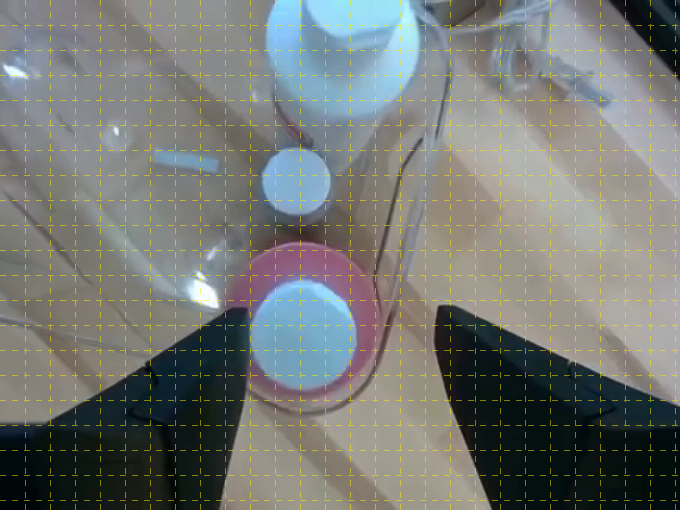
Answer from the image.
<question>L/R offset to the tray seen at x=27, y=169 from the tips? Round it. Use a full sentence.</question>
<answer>The arm's lateral step to align the jaws with the tray seen at x=27, y=169 is 18 cm left.</answer>
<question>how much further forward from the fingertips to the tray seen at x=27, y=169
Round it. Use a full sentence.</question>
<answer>In the pointing direction, the distance still to close between the jaws and the tray seen at x=27, y=169 is 18 cm.</answer>
